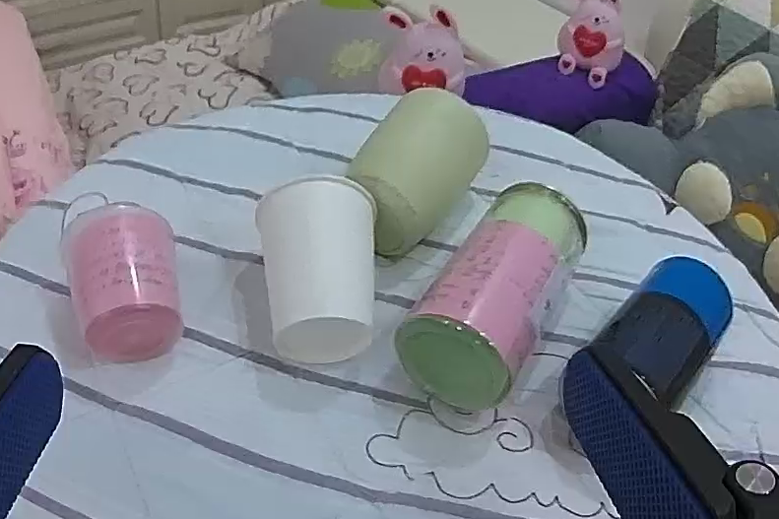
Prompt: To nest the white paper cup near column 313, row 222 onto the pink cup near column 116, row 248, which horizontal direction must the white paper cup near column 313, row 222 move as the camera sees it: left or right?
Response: left

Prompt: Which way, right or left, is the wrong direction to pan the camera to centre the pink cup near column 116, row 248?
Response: right

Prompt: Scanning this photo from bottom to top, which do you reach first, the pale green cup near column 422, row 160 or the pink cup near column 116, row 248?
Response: the pink cup

